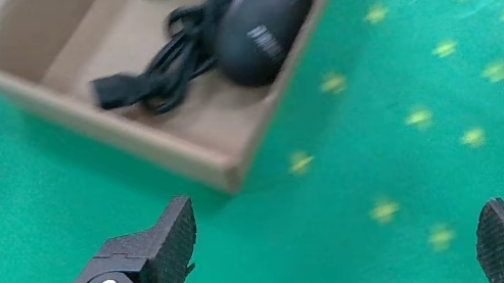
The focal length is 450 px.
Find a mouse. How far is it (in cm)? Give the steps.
Position in the image: (265, 15)
Endpoints: (233, 1), (297, 33)
Apparent size = √((297 - 233)² + (33 - 1)²) = 72 px
True size ≈ 4.7 cm
Distance = focal length · true size / apparent size = 450 · 4.7 / 72 = 29.4 cm
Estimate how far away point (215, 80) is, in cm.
33.2
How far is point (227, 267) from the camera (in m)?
0.304
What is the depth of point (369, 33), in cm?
36.5
